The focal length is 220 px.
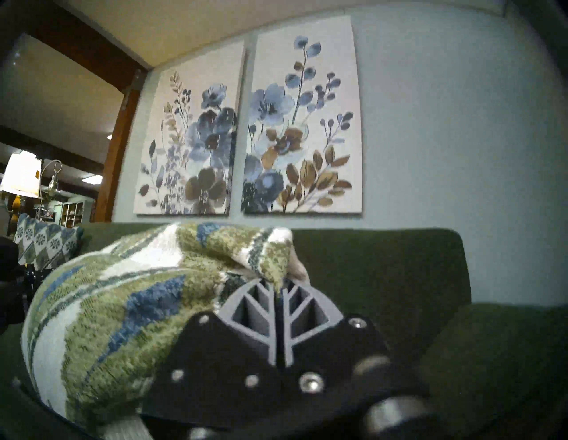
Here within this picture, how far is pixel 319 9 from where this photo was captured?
4.025 feet

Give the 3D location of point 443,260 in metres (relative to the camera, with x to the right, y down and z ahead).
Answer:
(0.436, 0.116, 0.529)

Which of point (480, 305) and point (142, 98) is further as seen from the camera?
point (142, 98)

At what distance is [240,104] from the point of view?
4.262 ft

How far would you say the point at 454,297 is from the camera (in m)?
0.468

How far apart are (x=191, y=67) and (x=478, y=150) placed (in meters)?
1.897

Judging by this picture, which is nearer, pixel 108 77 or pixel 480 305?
pixel 480 305

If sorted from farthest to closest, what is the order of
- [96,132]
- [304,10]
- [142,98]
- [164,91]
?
[96,132], [142,98], [164,91], [304,10]

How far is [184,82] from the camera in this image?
1476 millimetres

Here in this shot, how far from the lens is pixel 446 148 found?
0.877m

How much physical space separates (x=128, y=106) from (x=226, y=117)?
3.819 ft

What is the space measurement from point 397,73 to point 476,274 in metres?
1.031

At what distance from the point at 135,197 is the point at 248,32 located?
146.4 centimetres

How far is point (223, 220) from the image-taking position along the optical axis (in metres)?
1.204

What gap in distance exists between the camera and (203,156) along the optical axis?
1294 mm

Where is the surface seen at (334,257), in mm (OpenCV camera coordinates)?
(152, 115, 601)

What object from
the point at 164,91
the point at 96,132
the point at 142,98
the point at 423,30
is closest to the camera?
the point at 423,30

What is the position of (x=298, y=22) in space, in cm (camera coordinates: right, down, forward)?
(11.7, -131.3, 127.2)

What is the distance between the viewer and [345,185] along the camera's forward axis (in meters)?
0.983

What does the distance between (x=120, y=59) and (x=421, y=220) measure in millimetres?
2545

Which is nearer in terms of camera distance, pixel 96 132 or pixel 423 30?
pixel 423 30

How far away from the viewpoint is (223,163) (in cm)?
123.7

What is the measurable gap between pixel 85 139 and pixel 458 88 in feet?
15.551
